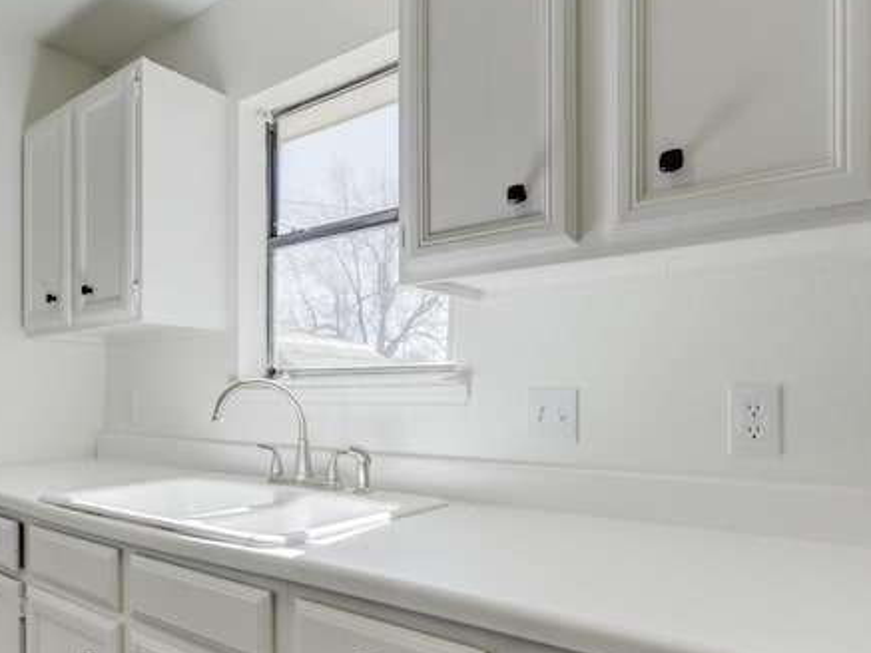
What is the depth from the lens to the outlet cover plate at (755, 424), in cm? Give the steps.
Edges: (755, 383), (755, 456)
Real size across the view: about 13.3 cm
Size in pixels = 456 - 383 = 73 px
Focal length: about 660 px
Distance from the camera = focal length * real size / size in pixels = 660 * 13.3 / 73 = 120.2 cm
